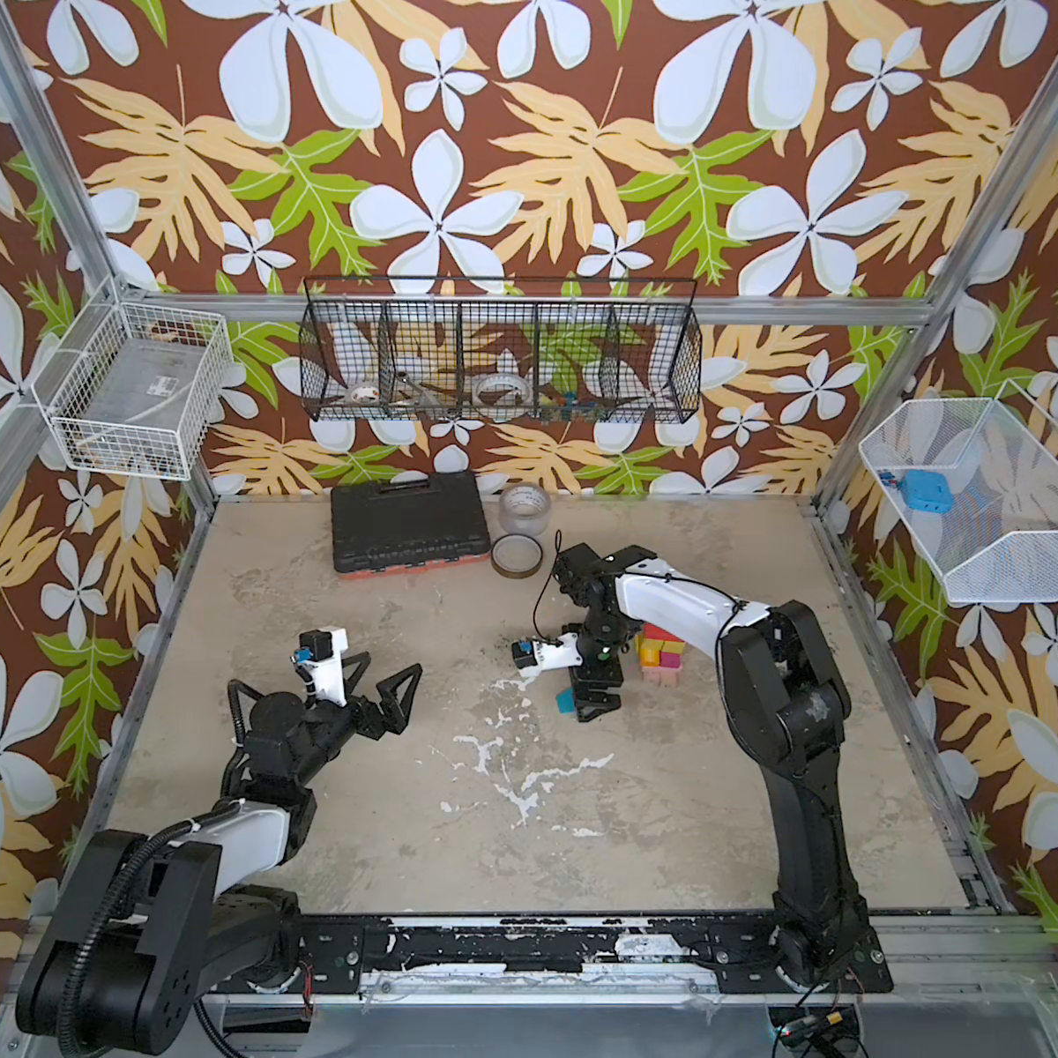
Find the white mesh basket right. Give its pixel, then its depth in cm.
(1031, 510), 78.4 cm
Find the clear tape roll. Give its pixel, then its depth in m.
(525, 508), 1.213 m
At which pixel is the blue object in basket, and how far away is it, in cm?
(923, 489), 87.1 cm
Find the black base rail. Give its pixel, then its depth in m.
(748, 953), 0.756 m
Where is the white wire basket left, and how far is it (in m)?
(137, 391), 0.876 m
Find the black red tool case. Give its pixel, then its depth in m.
(413, 524), 1.146 m
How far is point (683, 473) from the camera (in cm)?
122.0
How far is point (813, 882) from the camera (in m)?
0.628
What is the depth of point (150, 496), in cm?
107.2
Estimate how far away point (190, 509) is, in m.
1.231
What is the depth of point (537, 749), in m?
0.922
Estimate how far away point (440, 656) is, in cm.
101.0
